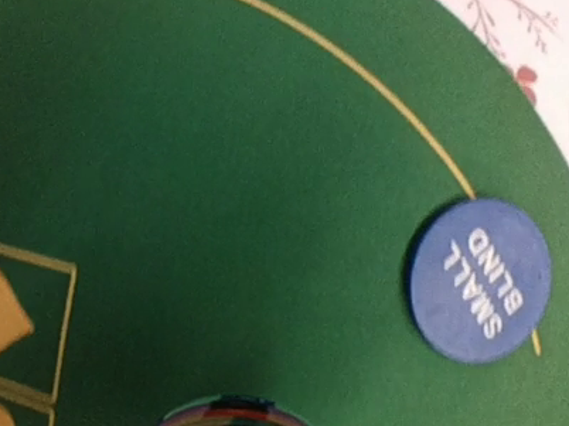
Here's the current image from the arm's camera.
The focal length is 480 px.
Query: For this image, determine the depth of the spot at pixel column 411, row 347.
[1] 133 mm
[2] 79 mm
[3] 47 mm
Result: 1
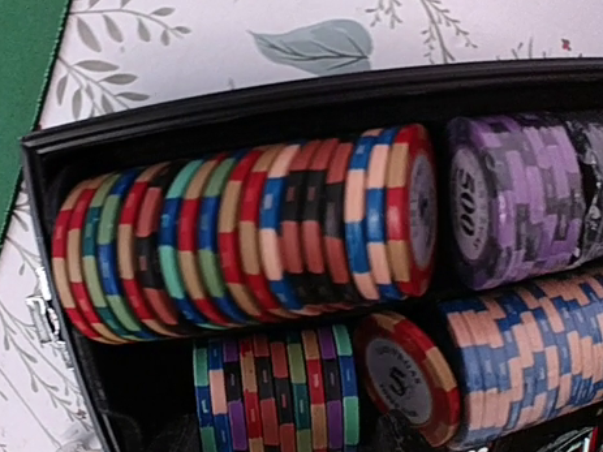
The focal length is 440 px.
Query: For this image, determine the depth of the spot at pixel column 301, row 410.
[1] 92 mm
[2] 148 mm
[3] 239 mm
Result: 1
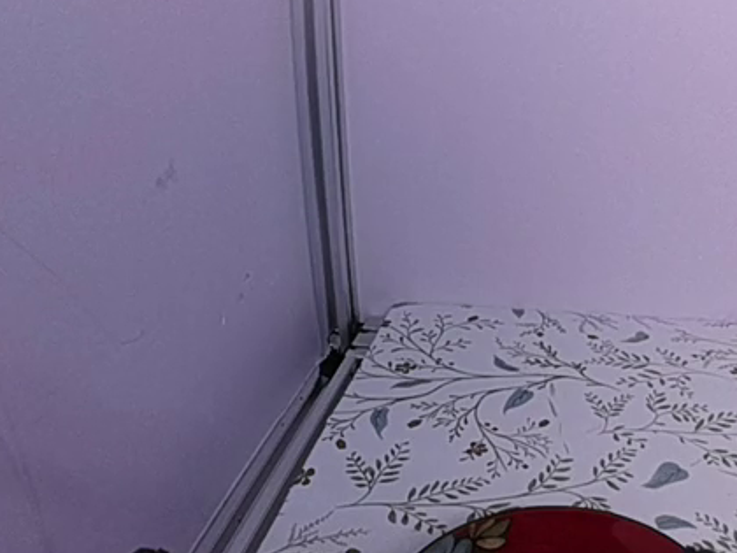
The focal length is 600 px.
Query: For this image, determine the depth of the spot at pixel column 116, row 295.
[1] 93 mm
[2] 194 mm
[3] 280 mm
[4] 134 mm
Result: 3
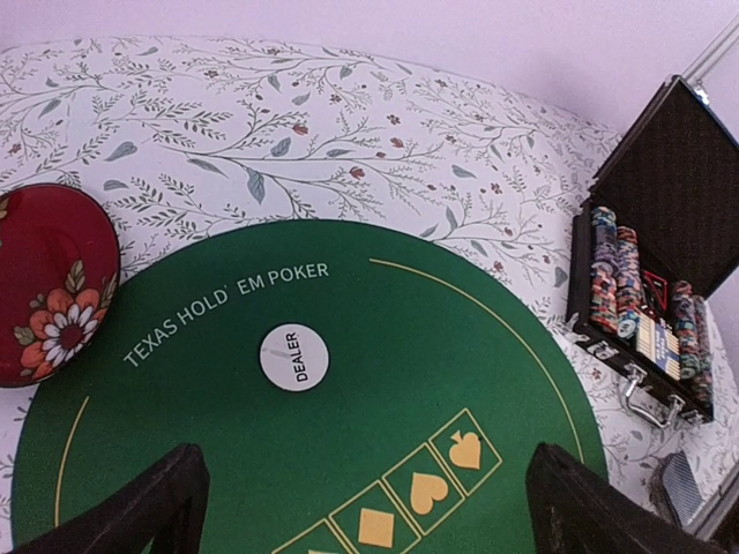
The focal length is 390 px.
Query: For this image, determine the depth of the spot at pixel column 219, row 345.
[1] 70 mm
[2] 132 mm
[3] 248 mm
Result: 3
